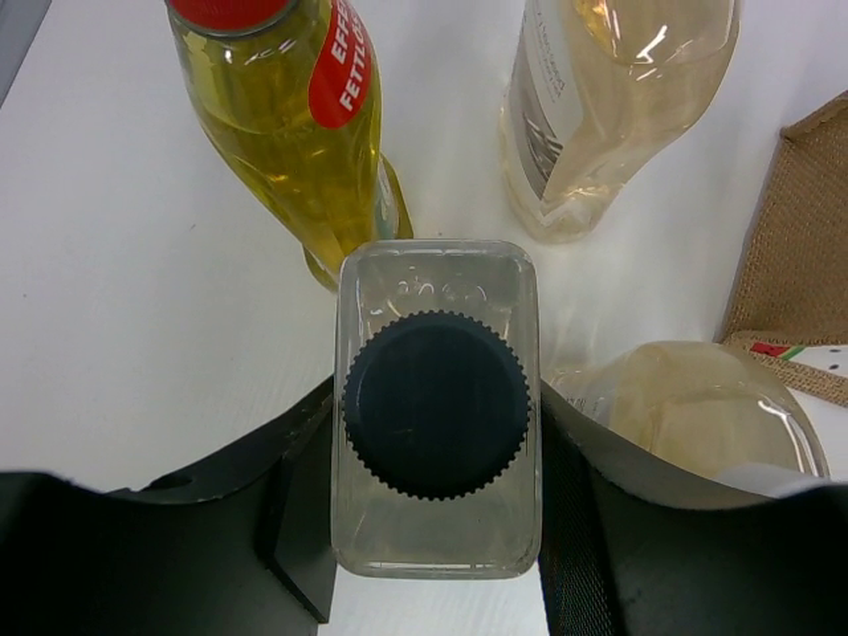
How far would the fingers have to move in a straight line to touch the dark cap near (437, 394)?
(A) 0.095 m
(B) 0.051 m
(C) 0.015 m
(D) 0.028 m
(B)
